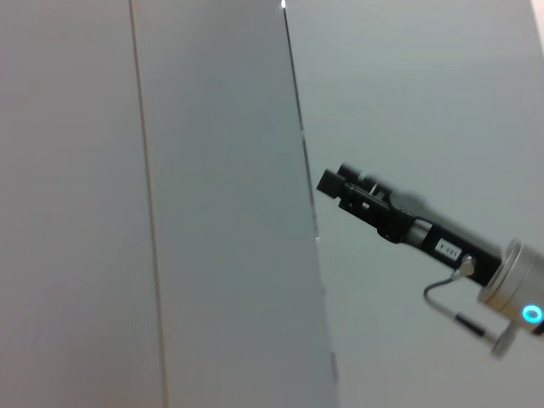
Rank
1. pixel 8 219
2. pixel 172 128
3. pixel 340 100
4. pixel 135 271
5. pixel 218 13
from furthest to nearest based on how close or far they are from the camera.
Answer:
pixel 340 100
pixel 218 13
pixel 172 128
pixel 135 271
pixel 8 219

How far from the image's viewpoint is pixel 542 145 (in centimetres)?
83.6

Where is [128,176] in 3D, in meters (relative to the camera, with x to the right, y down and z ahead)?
(-0.144, -0.028, 0.579)

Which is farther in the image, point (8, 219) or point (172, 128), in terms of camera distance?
point (172, 128)

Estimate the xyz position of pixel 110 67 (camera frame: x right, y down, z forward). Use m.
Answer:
(-0.168, -0.142, 0.597)

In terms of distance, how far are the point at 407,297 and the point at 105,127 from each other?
0.544 m

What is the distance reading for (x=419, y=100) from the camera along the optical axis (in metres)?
0.910

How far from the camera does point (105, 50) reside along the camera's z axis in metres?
0.598

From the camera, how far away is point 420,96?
0.911 m

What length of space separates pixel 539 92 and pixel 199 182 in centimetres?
52.7

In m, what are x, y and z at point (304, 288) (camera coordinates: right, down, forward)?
(0.047, 0.124, 0.835)

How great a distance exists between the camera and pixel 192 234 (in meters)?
0.643

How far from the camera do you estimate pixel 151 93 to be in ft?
2.107

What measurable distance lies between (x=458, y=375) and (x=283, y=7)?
2.164 feet

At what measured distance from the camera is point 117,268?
53.9 cm

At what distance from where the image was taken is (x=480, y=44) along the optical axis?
885 mm

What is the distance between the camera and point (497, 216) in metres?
0.850

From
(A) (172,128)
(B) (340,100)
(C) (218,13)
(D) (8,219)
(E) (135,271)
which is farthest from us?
(B) (340,100)

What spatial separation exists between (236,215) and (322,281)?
0.229 metres

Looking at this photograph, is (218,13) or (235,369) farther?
(218,13)

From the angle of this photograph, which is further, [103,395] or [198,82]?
[198,82]

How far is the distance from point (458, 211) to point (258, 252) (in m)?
0.329

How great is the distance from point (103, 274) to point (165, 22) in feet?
1.111
